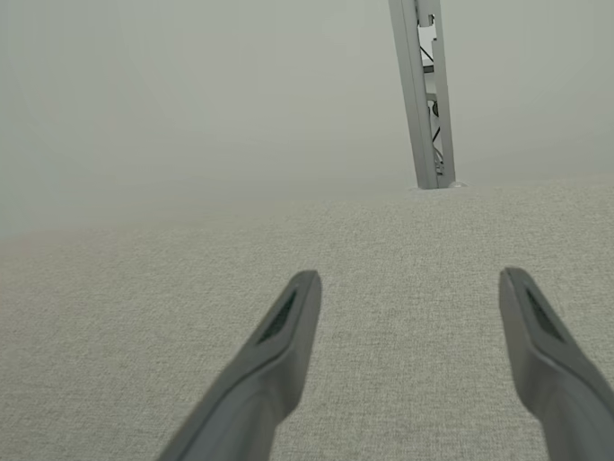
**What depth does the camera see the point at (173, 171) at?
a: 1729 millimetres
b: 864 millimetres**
b

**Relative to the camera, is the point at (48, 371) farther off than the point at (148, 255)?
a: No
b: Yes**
a

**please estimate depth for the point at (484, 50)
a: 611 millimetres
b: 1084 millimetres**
a

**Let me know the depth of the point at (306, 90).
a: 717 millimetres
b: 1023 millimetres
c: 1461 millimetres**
a

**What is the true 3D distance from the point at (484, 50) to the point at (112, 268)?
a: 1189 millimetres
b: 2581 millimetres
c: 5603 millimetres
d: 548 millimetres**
d

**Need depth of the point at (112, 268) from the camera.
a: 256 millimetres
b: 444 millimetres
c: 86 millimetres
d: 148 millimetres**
b

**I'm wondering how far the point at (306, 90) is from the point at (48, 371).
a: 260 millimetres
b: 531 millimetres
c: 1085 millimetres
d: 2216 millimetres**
b

